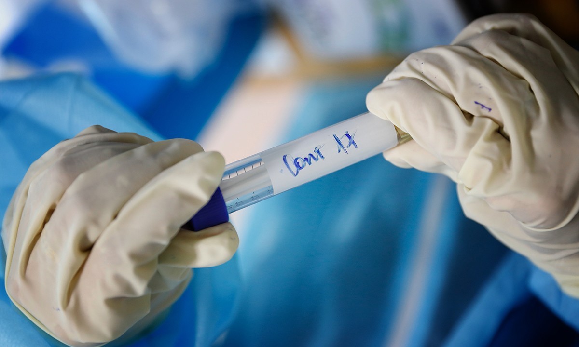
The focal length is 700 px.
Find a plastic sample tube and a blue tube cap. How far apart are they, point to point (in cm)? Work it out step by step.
Plastic sample tube: pixel (297, 164), depth: about 30.5 cm
Blue tube cap: pixel (209, 214), depth: about 28.9 cm
Difference across the image: about 4.2 cm
Depth difference = 30.5 - 28.9 = 1.6 cm
Distance = sqrt(difference across the image^2 + depth difference^2) = sqrt(4.2^2 + 1.6^2) = 4.5 cm
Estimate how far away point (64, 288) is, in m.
0.275
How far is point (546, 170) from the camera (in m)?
0.295
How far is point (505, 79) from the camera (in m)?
0.306
